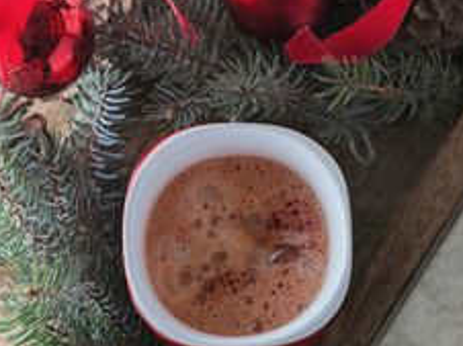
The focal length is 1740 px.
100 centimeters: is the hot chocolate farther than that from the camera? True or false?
false
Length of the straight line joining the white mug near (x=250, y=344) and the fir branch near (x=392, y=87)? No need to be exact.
About 13 centimeters, straight-line.
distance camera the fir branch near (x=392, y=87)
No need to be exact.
About 74 centimeters from the camera.
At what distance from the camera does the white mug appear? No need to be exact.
That's 69 centimeters.
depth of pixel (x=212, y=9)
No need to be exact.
Approximately 77 centimeters.
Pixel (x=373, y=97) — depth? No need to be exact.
Roughly 75 centimeters.
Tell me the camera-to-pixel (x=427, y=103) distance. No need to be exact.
Its depth is about 77 centimeters.
